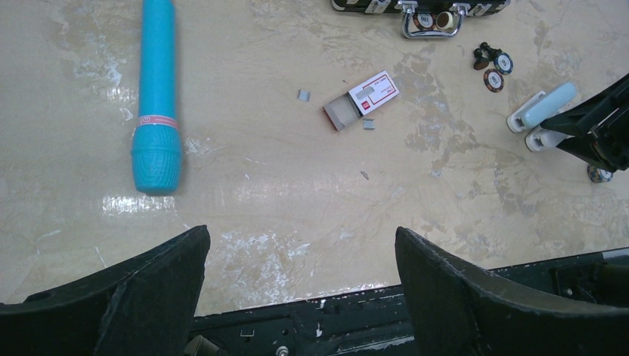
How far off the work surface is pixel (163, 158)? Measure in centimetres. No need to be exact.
4 centimetres

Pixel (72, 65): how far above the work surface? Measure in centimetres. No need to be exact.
0 centimetres

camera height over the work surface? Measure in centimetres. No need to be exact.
36 centimetres

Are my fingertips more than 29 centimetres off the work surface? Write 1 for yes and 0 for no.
0

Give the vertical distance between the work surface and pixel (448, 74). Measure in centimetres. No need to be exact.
0 centimetres

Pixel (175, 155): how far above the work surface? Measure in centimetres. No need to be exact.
3 centimetres

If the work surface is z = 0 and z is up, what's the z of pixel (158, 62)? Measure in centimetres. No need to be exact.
3 centimetres

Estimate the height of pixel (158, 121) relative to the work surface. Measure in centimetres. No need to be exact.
4 centimetres

